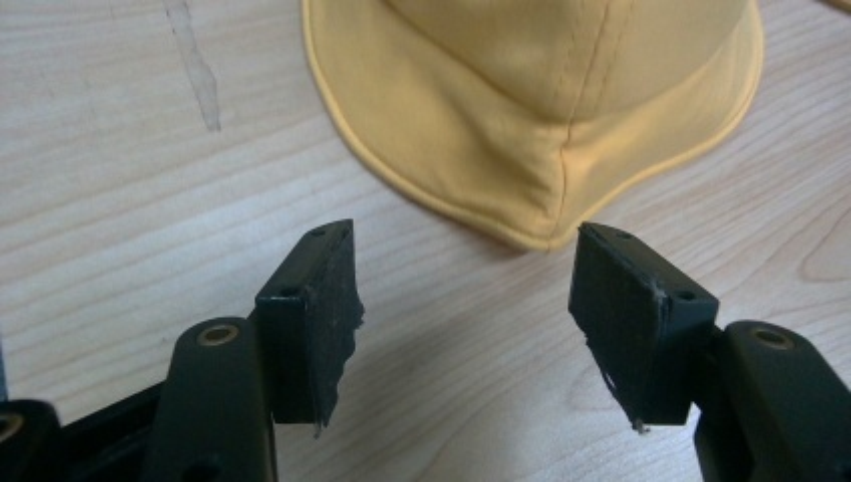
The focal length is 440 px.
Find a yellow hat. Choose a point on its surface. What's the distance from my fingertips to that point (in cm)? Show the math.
Where the fingertips would meet: pixel (462, 270), depth ≈ 11.4 cm
Yellow hat: pixel (514, 105), depth ≈ 12.0 cm
Ahead = object depth − fingertip depth = 12.0 − 11.4 = 0.6 cm
Right of the fingertips ≈ 1.5 cm
Down from the fingertips ≈ -4.5 cm
Straight-line distance = √(ahead² + right² + down²) = √(0.6² + 1.5² + (-4.5)²) = 4.8 cm
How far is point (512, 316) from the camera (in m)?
0.146
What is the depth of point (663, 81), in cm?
12.5
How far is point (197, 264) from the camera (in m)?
0.146
